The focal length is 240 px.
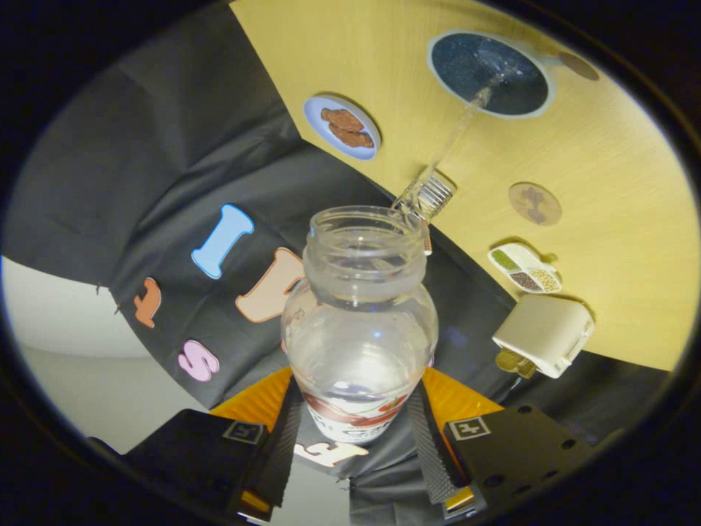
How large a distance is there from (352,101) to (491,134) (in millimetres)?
260

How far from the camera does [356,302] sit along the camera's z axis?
0.078 meters

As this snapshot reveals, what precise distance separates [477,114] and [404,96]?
11.3cm

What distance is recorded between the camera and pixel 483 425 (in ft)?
0.188

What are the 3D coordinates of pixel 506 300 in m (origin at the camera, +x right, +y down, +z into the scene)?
(0.557, 0.150, 0.718)

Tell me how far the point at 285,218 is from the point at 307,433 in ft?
3.408

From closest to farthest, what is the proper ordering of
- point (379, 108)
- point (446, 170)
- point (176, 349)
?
point (379, 108) < point (446, 170) < point (176, 349)

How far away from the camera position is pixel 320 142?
24.95 inches

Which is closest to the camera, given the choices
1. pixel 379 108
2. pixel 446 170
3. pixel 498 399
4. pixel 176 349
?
pixel 379 108

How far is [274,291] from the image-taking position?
0.824 metres

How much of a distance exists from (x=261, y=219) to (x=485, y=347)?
3.224 ft

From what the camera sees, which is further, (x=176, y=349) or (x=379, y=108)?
(x=176, y=349)

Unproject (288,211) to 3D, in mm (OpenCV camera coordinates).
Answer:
(-224, -212, 820)

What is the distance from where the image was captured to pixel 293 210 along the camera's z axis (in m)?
0.818

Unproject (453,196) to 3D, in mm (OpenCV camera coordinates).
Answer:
(206, -155, 435)

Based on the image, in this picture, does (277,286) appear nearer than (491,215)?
No

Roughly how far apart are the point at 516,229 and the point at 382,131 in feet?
1.064

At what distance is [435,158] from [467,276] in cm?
52.2

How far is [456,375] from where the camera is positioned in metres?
0.728

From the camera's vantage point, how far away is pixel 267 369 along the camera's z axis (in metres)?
0.804

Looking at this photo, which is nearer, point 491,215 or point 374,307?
point 374,307

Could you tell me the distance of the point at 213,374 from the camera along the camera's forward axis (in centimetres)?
81.9

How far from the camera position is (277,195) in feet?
2.681
